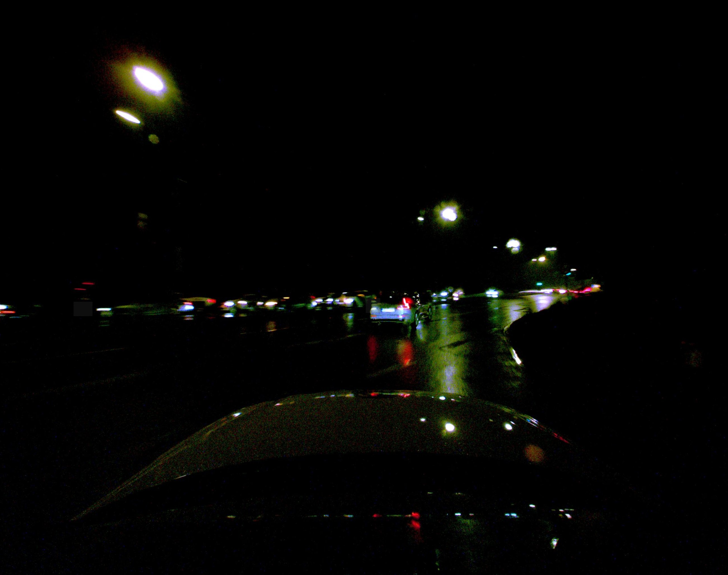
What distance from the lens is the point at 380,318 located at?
9.96 meters

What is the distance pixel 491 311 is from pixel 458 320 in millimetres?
5462

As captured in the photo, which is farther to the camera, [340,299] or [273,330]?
[340,299]

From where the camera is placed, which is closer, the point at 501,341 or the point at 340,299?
the point at 501,341

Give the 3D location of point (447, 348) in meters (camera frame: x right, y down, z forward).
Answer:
(2.15, 1.53, 6.96)

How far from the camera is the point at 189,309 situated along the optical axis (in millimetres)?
20074

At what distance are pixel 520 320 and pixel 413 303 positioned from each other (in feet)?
13.7

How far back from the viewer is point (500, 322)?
11476 mm

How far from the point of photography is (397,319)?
968 centimetres

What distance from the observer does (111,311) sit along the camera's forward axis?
667 inches

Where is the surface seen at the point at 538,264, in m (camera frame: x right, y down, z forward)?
(11.11, -1.47, 17.23)

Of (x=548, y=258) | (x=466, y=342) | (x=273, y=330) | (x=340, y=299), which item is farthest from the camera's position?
(x=340, y=299)

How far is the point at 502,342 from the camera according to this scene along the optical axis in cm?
764

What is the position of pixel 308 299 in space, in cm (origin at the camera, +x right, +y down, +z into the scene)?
(-399, 87, 1966)

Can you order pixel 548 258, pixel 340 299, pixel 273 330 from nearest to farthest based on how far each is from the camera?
pixel 273 330 → pixel 548 258 → pixel 340 299

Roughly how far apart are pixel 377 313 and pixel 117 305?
1727 cm

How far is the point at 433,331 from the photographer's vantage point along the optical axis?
953 cm

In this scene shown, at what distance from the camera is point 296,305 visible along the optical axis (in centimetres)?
1885

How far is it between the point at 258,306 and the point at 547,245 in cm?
1889

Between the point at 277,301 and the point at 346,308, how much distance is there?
15.5ft

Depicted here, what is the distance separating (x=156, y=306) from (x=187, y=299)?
1.86 m

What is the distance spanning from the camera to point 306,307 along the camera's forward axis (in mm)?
19667
